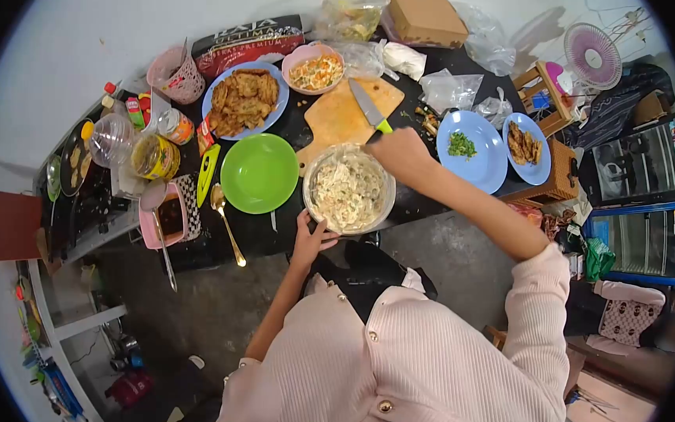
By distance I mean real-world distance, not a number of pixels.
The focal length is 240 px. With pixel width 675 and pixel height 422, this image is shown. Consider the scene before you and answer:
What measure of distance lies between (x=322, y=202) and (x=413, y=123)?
0.987 ft

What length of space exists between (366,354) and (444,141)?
51.5cm

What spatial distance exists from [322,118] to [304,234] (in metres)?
0.273

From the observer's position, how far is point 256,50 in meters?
0.494

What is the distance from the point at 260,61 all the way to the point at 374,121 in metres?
0.341

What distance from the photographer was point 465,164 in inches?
21.55

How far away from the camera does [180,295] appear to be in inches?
48.77

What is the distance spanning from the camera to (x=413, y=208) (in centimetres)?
54.5

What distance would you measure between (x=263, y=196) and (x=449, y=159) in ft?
1.468

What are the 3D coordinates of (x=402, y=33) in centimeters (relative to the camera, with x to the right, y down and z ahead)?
(16.8, -46.5, 49.0)

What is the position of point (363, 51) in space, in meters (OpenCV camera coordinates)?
(0.071, -0.434, 0.551)

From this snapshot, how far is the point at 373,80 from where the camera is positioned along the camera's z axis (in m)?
0.536

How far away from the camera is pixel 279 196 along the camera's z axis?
0.498 meters

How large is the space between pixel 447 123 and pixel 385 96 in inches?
6.69

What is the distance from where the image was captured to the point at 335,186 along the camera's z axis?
51.5 centimetres

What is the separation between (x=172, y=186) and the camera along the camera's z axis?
19.04 inches

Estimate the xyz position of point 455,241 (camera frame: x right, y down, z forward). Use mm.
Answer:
(716, 181, 1340)

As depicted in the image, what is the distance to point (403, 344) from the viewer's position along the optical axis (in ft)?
0.640
